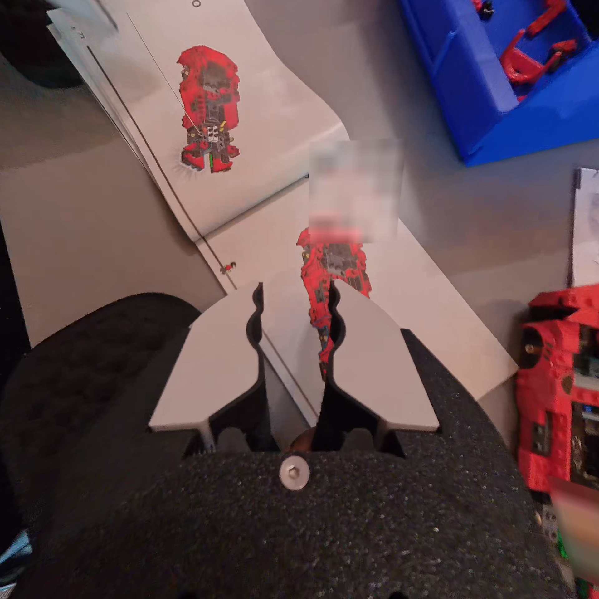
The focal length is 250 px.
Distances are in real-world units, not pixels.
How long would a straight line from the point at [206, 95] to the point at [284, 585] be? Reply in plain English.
My estimate is 25.6 cm.
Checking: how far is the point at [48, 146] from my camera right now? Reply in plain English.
The depth is 18.4 cm.
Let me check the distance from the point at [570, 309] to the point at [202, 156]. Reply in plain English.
Looks like 24.7 cm.
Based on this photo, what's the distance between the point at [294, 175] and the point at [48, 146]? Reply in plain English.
About 18.2 cm.
